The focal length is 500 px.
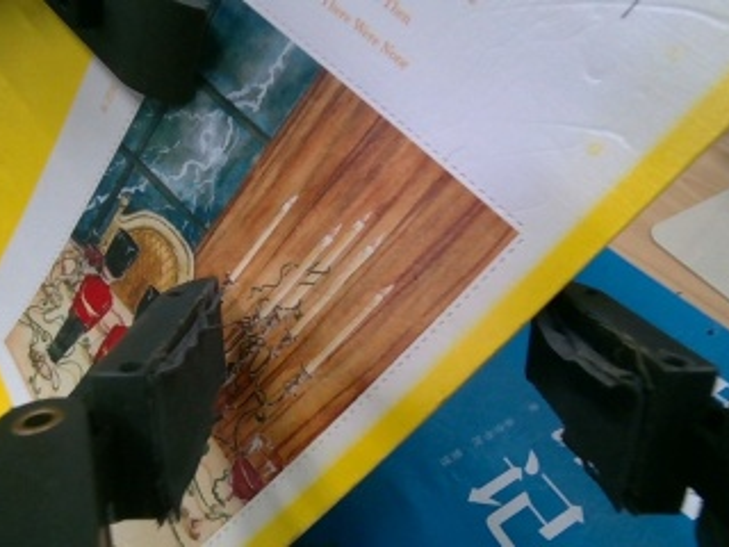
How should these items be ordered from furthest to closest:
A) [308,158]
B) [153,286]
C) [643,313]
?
[643,313] > [153,286] > [308,158]

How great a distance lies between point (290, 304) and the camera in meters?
0.111

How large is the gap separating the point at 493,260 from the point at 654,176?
2.8cm

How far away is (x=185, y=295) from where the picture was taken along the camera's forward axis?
0.282 feet

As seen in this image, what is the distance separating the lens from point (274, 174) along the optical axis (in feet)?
0.373

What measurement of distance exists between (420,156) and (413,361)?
4.0cm

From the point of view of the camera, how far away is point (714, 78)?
0.078 metres

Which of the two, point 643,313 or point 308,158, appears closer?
point 308,158

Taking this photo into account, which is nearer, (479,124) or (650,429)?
(650,429)

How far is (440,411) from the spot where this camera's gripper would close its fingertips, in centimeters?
6.2

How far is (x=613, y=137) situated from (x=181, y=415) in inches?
3.17

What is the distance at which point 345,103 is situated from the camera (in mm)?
105

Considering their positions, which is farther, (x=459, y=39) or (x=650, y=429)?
(x=459, y=39)

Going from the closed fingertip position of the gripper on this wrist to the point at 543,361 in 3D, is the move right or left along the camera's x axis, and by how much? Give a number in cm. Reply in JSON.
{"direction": "right", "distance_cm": 2.8}

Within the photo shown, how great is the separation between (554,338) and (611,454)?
0.019m

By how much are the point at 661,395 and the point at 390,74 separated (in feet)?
0.243

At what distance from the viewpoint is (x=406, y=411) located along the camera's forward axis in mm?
97

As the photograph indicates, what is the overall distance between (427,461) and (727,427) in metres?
0.095

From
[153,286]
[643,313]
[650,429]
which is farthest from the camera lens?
[643,313]

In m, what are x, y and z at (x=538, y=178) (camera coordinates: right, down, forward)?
(0.030, -0.016, 0.088)

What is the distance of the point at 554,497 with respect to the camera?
14.0cm

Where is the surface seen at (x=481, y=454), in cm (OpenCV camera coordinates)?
(3.5, 5.4, 14.8)

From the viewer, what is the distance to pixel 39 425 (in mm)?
58

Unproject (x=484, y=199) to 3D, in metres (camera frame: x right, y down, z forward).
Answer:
(0.022, -0.014, 0.092)

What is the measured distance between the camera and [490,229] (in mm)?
91

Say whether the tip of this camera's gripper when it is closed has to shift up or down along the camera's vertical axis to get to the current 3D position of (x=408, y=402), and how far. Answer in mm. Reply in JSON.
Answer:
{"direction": "down", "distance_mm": 18}

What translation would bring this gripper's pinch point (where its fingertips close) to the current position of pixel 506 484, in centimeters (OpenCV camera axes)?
(3.8, 5.3, 3.0)
